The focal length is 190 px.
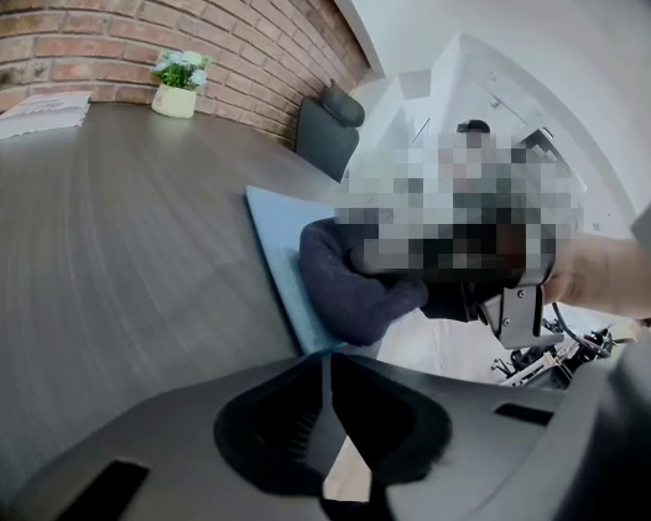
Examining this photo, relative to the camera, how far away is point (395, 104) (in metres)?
1.147

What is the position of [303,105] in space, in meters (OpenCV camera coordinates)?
(-0.098, -0.717, 0.719)

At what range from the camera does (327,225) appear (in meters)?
0.149

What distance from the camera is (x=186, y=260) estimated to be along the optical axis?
0.376 feet

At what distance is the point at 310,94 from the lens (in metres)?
0.791

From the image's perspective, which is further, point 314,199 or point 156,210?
point 314,199

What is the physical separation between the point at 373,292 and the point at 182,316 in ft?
0.381

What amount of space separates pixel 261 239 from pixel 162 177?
14.5 centimetres

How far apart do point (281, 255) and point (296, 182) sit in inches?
10.49

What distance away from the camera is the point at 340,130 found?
96.8 cm

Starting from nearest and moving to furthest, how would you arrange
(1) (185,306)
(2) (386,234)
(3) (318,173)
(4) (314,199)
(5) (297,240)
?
(1) (185,306) < (2) (386,234) < (5) (297,240) < (4) (314,199) < (3) (318,173)

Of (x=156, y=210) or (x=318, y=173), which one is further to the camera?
(x=318, y=173)

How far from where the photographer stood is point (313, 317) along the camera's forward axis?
0.418 feet

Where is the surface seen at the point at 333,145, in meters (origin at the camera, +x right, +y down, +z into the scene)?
(0.047, -0.666, 0.983)

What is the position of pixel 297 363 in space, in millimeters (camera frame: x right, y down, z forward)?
(-15, 54, 89)

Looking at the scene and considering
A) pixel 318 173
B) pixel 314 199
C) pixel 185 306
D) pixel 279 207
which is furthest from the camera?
pixel 318 173

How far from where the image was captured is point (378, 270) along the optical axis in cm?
12.6

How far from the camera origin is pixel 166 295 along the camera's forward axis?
0.296ft

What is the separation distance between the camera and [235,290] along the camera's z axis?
0.400 feet

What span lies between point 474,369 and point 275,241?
271.3cm

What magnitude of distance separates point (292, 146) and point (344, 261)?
1.102 metres

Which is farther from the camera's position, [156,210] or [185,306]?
[156,210]

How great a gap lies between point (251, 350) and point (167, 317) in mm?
52
